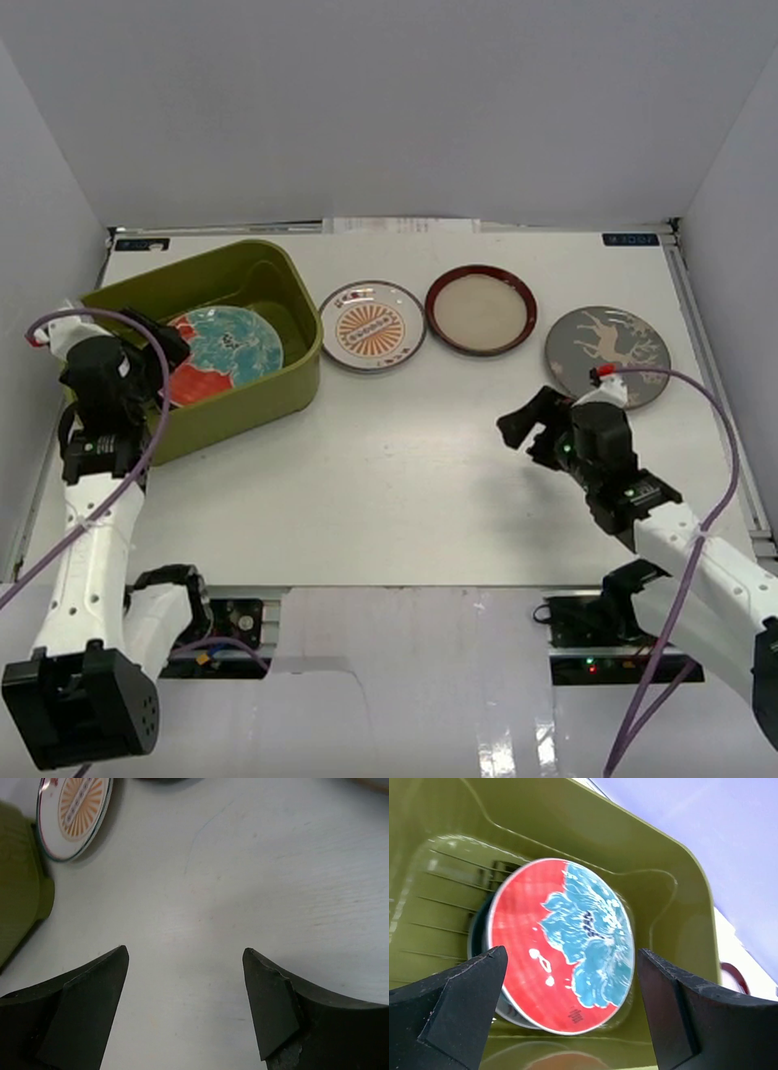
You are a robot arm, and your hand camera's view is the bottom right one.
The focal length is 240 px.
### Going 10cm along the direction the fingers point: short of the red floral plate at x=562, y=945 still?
No

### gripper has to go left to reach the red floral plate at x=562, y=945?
Yes

